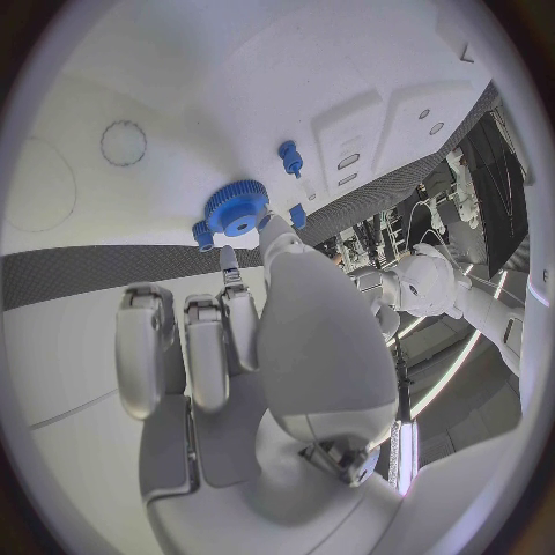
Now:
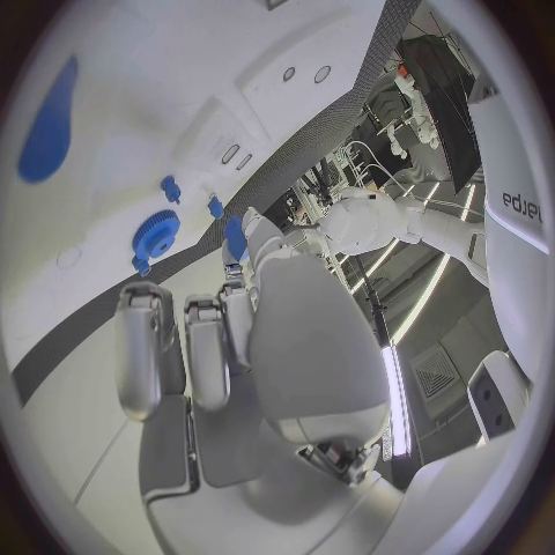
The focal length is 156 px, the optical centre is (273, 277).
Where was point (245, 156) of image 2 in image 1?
[352, 173]
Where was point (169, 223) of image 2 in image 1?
[257, 201]
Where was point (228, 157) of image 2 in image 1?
[344, 164]
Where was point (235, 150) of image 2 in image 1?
[353, 160]
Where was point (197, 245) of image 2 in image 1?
[249, 253]
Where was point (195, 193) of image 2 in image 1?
[294, 186]
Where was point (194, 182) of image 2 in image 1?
[304, 170]
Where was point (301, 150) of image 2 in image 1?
[374, 196]
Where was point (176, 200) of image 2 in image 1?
[295, 173]
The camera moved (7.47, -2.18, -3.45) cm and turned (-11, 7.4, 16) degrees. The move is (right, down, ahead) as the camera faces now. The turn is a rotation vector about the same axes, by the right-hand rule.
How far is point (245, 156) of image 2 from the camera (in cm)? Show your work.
In image 1: (352, 173)
Lens distortion: too large to triangulate
Estimated depth ≈ 17.7 cm
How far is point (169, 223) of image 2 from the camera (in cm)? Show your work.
In image 1: (257, 201)
Lens distortion: too large to triangulate
Estimated depth ≈ 15.5 cm
